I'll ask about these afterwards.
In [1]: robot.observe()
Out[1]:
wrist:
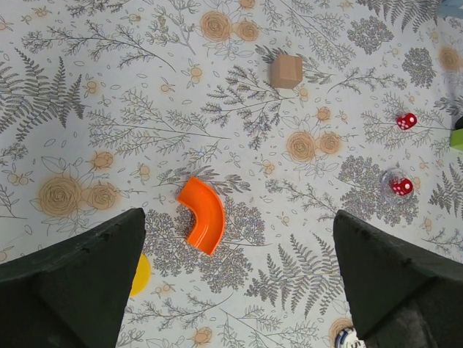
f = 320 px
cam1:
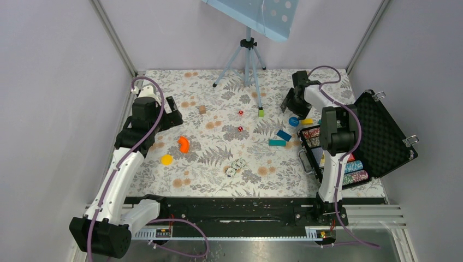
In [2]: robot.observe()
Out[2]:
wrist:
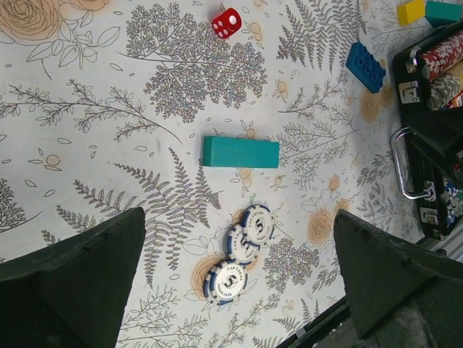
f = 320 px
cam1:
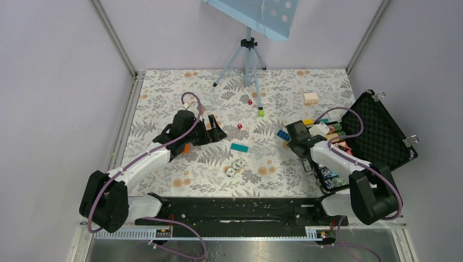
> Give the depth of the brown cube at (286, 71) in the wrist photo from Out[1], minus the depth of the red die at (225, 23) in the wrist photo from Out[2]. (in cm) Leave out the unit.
11.8
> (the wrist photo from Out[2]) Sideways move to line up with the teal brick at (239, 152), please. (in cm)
right by 0.1
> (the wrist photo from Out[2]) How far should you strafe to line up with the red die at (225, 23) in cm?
left by 1.0
